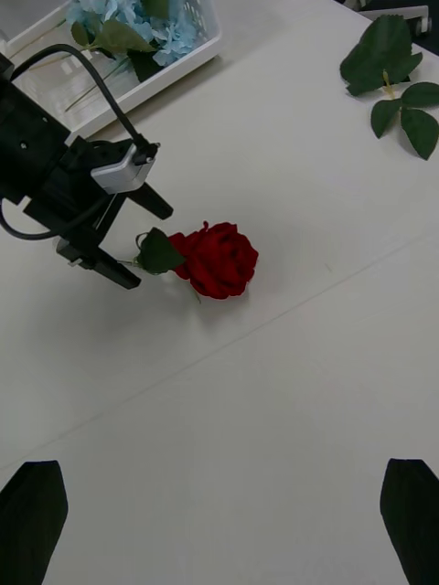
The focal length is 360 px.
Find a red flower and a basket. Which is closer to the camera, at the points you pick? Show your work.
Red flower: at (219, 260), depth ~ 34.1 cm
Basket: at (55, 88), depth ~ 73.8 cm
Comparison: 34.1 < 73.8
Closer: red flower
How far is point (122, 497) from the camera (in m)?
0.33
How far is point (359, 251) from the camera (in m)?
0.36
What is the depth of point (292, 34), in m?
0.57
